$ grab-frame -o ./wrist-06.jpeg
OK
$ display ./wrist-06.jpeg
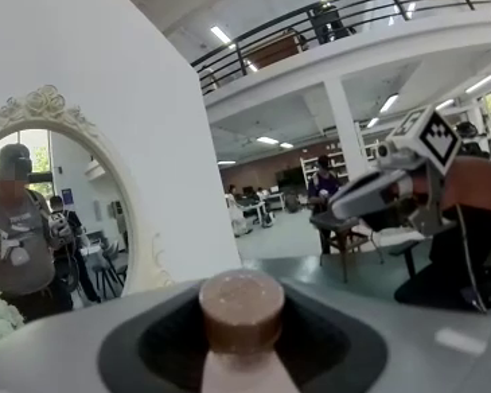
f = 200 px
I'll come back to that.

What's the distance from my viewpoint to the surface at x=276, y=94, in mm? 2771 mm
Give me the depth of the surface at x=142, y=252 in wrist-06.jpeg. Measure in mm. 629 mm
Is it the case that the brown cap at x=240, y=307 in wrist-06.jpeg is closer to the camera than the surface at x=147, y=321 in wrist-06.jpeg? no
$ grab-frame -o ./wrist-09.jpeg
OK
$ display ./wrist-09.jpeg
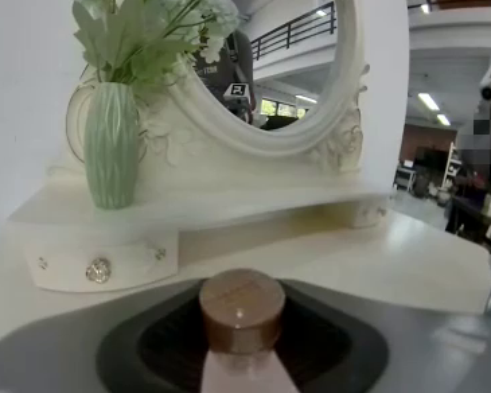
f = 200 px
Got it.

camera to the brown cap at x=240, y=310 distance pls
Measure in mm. 81 mm
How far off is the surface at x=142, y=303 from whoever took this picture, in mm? 72 mm
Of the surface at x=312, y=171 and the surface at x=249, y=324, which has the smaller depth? the surface at x=249, y=324
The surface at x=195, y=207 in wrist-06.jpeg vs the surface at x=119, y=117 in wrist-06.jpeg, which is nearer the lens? the surface at x=119, y=117 in wrist-06.jpeg
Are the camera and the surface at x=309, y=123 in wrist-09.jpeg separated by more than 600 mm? no
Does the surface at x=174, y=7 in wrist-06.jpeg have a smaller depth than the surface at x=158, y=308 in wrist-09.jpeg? no
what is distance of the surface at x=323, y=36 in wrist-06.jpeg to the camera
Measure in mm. 2489 mm
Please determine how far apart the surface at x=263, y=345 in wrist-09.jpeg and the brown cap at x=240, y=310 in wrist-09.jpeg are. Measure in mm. 21 mm
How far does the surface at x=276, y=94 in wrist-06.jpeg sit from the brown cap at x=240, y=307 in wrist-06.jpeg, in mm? 3127 mm
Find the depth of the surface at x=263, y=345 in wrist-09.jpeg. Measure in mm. 80 mm
